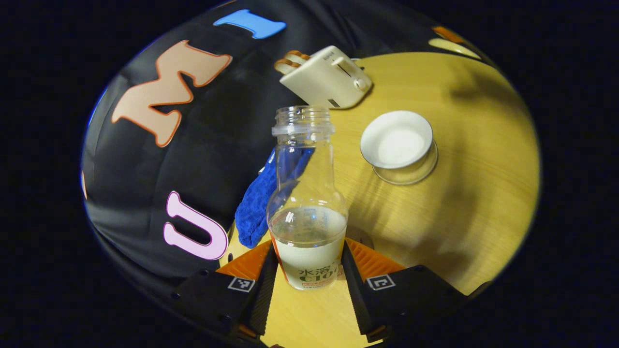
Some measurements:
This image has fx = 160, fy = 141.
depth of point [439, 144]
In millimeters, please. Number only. 139
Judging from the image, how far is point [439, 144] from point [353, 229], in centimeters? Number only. 16.8
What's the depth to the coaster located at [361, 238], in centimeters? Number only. 16.5
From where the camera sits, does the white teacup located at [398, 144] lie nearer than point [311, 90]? yes
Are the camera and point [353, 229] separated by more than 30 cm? no
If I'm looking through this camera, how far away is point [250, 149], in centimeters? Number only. 44.9
